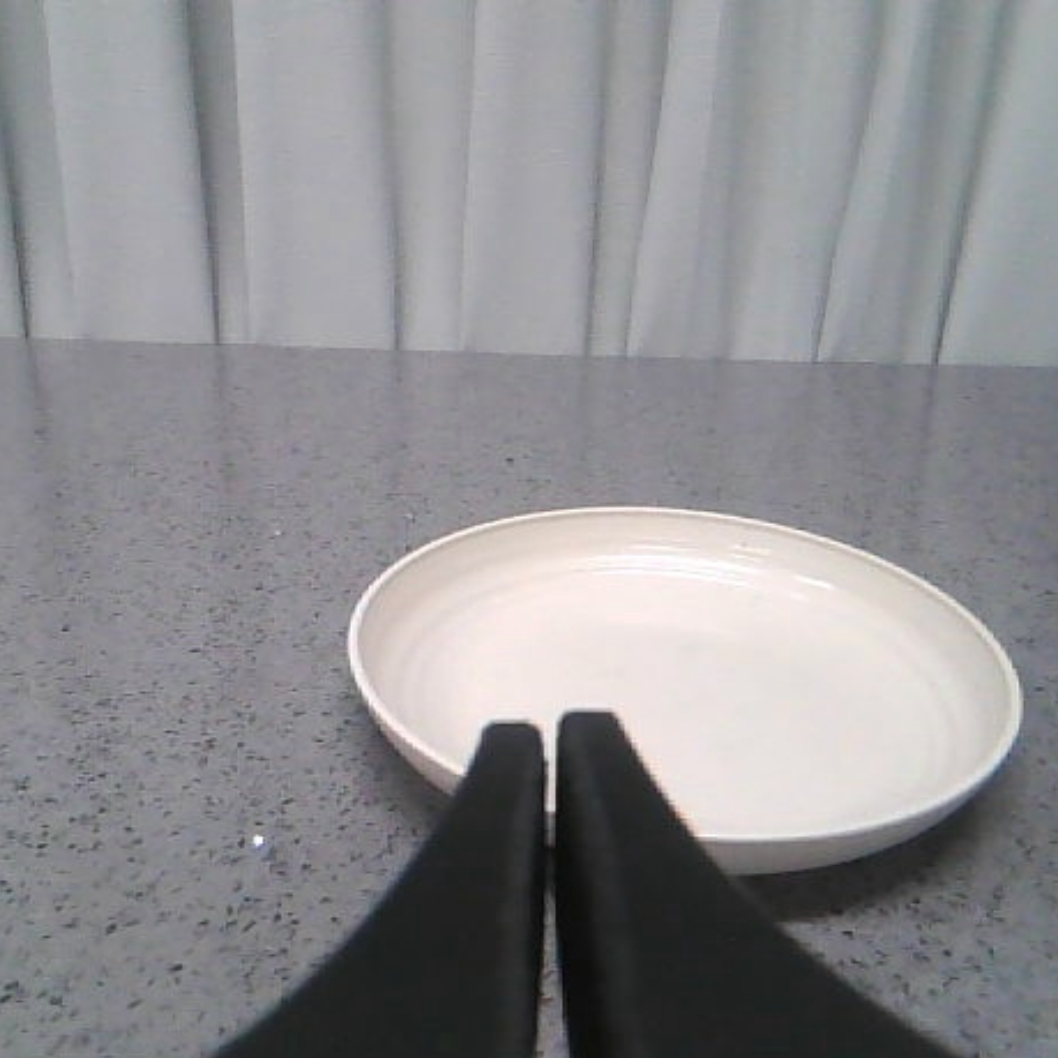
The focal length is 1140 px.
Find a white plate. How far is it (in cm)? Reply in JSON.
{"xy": [807, 697], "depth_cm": 35.8}
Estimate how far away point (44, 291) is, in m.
0.759
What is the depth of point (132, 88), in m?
0.701
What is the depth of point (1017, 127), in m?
0.736
